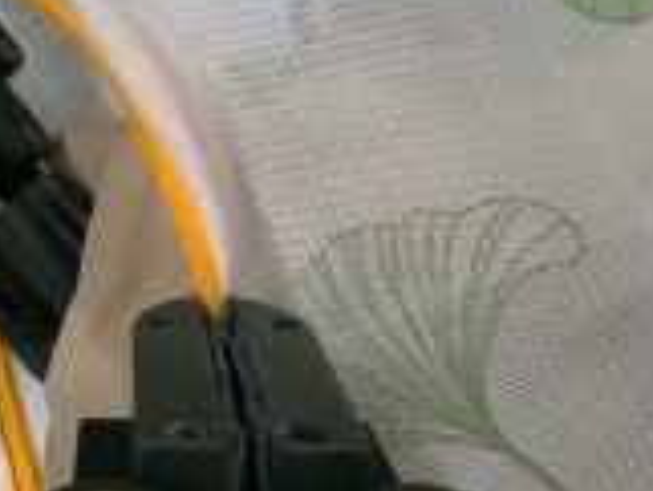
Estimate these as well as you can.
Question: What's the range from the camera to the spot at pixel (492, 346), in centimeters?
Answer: 17.5 centimeters.

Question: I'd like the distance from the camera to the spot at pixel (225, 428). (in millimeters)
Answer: 78 millimeters.

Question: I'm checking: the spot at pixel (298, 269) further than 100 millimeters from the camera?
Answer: Yes.

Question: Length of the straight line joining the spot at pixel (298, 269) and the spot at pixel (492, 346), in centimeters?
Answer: 4.0 centimeters.

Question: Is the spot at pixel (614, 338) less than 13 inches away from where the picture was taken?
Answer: Yes.

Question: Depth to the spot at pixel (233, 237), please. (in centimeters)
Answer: 14.8 centimeters.

